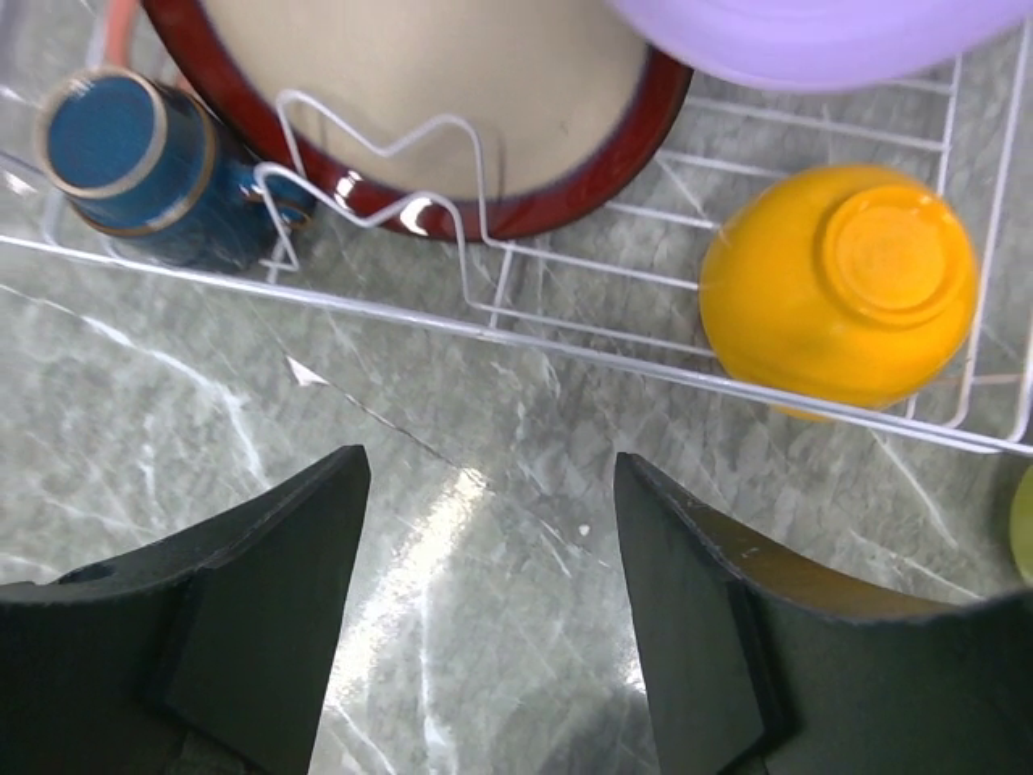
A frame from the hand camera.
gripper opening for the navy cup (centimeters): 6.1
viewer distance to the navy cup (centimeters): 22.4
